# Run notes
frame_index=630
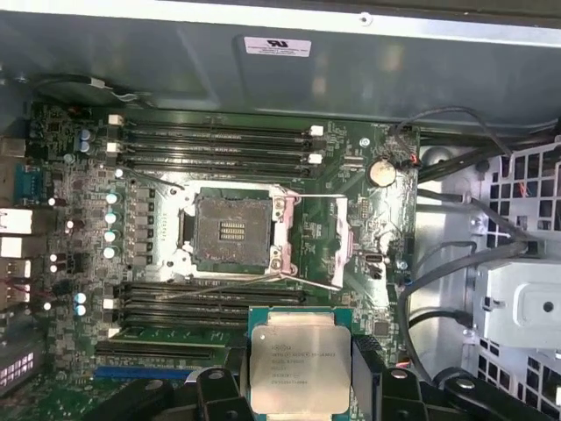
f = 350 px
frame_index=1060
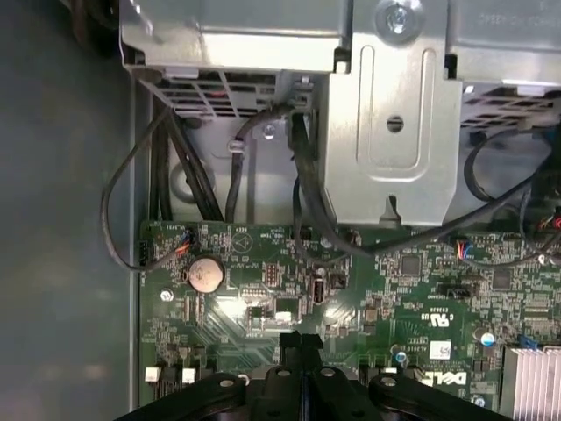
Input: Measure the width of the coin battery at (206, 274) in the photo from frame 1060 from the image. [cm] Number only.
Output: 2.3
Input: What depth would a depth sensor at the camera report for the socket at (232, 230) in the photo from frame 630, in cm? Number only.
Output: 26.9
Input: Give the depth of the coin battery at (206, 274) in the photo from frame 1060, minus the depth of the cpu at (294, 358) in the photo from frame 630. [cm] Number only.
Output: 6.1
